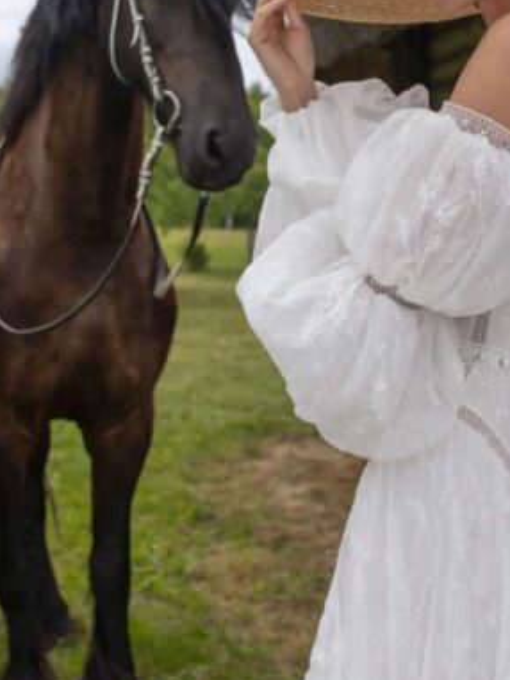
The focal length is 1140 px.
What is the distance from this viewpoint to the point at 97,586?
10.9 feet

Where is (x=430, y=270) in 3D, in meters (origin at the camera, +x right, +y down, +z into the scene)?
(0.21, -0.08, 1.35)

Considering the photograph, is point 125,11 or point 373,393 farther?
point 125,11

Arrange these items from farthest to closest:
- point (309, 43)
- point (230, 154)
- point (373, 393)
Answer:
point (230, 154) > point (309, 43) > point (373, 393)

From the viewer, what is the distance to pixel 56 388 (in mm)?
3086

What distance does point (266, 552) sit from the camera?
5297mm

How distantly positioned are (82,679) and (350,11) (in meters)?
2.20

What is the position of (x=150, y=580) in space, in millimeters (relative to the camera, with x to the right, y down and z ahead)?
(-426, 989, 4815)

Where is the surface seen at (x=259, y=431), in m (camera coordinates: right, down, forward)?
(0.03, 0.63, 8.00)

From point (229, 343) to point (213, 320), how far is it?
2489 millimetres

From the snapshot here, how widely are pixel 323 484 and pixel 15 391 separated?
3576 millimetres

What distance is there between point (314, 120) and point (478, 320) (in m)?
0.38

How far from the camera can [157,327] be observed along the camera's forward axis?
3.21 metres

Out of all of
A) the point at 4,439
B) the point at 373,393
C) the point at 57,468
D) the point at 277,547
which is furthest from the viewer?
the point at 57,468

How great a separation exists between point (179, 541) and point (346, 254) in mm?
4163

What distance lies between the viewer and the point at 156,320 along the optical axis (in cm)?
320

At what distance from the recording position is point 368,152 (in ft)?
4.64

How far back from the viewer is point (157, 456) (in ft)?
23.8

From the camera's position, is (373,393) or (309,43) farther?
(309,43)

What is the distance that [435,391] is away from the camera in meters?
1.44

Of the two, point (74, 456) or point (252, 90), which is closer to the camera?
point (74, 456)

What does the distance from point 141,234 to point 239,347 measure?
32.0 feet

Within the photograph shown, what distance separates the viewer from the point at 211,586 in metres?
4.88
